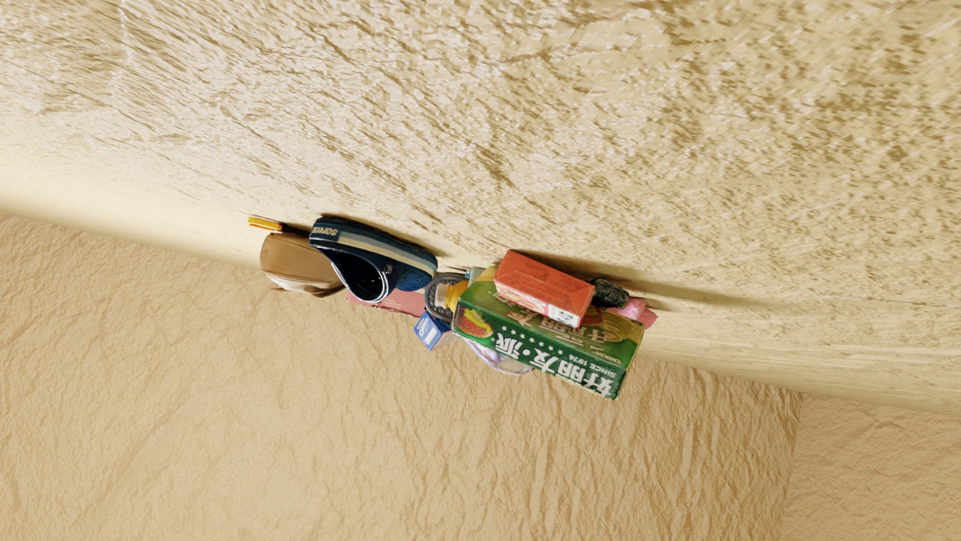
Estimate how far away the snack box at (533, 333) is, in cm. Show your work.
Edges: (461, 293), (630, 363)
Real size across the line of sight ≈ 24.6 cm
Size in pixels = sqrt((630 - 461)^2 + (363 - 293)^2) = 183 px
Focal length ≈ 690 px
Distance from the camera = focal length * real size / size in pixels = 690 * 24.6 / 183 = 92.8 cm
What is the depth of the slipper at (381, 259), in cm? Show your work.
Edges: (309, 234), (430, 282)
Real size across the line of sight ≈ 18.0 cm
Size in pixels = sqrt((430 - 309)^2 + (282 - 234)^2) = 130 px
Distance from the camera = focal length * real size / size in pixels = 690 * 18.0 / 130 = 95.5 cm
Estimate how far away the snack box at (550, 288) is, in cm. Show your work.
Edges: (496, 269), (588, 308)
Real size across the line of sight ≈ 12.4 cm
Size in pixels = sqrt((588 - 496)^2 + (308 - 269)^2) = 100 px
Distance from the camera = focal length * real size / size in pixels = 690 * 12.4 / 100 = 85.6 cm
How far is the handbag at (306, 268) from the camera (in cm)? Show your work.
Edges: (261, 269), (343, 285)
Real size across the line of sight ≈ 13.8 cm
Size in pixels = sqrt((343 - 261)^2 + (285 - 269)^2) = 84 px
Distance from the camera = focal length * real size / size in pixels = 690 * 13.8 / 84 = 113.4 cm
